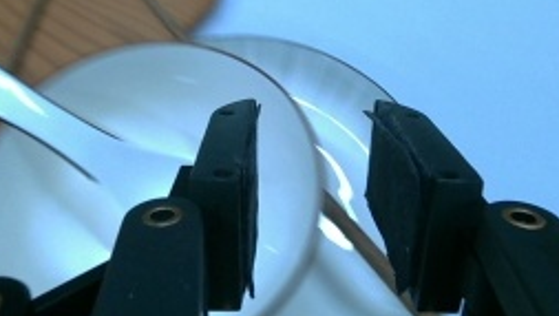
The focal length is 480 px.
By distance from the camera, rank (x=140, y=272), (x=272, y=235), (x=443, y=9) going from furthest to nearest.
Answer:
(x=443, y=9), (x=272, y=235), (x=140, y=272)

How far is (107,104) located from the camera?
0.607 ft

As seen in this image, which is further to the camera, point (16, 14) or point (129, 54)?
point (16, 14)

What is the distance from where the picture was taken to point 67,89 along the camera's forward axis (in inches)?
6.87

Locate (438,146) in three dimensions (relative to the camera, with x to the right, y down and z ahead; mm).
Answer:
(28, -2, 85)

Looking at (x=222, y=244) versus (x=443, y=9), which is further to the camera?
(x=443, y=9)

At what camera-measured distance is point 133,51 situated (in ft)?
0.59

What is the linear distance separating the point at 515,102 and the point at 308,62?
12.9cm

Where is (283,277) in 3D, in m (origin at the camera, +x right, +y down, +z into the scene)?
(0.001, 0.037, 0.154)

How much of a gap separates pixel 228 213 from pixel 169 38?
0.701 feet

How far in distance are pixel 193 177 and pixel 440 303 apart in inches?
1.85

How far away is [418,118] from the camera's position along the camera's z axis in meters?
0.10

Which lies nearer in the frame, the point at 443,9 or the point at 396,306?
the point at 396,306

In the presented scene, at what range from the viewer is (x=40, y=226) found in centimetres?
17.7

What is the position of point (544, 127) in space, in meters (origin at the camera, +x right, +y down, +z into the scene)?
(0.150, -0.018, 0.273)

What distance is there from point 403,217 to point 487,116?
0.21 meters

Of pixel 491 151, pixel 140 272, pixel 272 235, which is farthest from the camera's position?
pixel 491 151

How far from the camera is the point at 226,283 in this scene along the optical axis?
80mm

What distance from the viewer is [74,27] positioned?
0.27 meters

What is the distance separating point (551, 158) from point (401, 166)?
0.22m

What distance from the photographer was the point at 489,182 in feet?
0.84

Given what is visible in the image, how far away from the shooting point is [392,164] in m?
0.09
